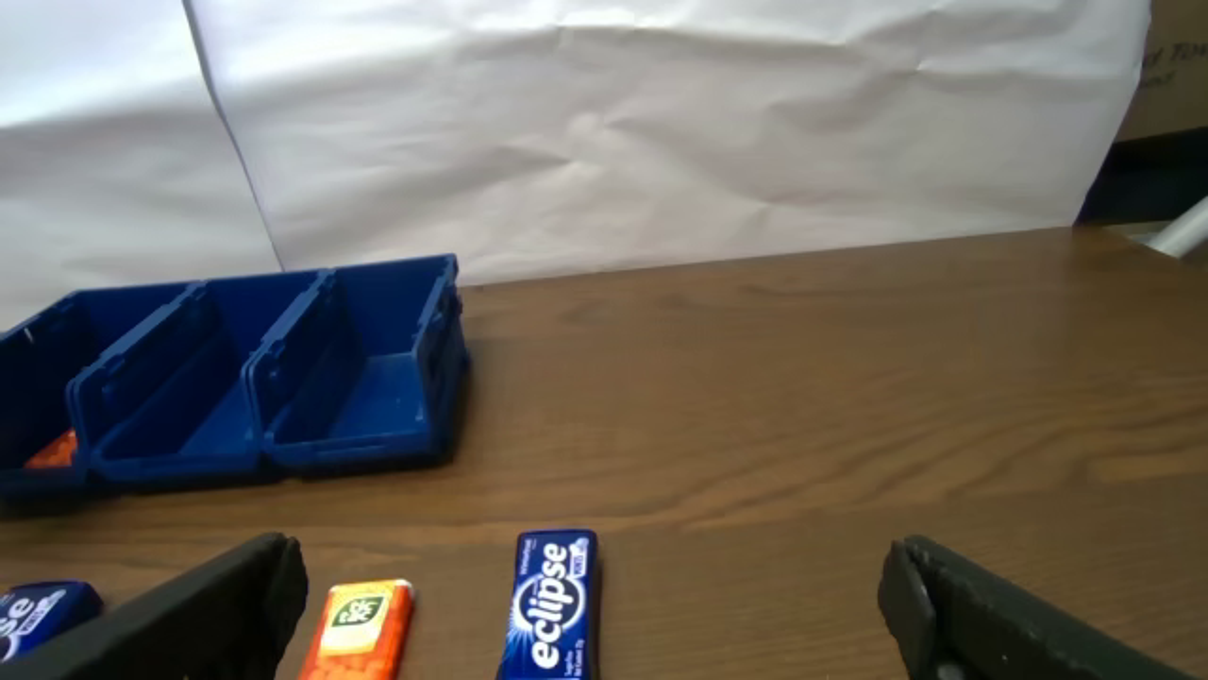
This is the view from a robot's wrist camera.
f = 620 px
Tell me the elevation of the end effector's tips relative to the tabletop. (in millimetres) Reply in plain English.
The fingertips are 173 mm off the tabletop.
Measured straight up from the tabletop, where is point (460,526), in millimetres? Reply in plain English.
Measured up from the tabletop, point (460,526) is at 0 mm.
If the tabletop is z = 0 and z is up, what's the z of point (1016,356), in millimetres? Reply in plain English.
Measured up from the tabletop, point (1016,356) is at 0 mm.
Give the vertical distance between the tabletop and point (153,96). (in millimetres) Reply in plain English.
Point (153,96) is 204 mm above the tabletop.
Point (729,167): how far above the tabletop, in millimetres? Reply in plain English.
Measured up from the tabletop, point (729,167) is at 97 mm.
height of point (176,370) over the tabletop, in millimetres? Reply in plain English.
Measured up from the tabletop, point (176,370) is at 47 mm.
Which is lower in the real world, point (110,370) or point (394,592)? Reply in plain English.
Of point (110,370) and point (394,592), point (394,592) is lower.
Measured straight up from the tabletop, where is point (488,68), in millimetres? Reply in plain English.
Point (488,68) is 201 mm above the tabletop.
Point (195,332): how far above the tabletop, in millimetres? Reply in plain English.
Point (195,332) is 58 mm above the tabletop.
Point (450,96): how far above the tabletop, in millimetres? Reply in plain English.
Relative to the tabletop, the height of point (450,96) is 181 mm.
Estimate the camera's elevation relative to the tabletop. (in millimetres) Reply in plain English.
The camera is 249 mm above the tabletop.
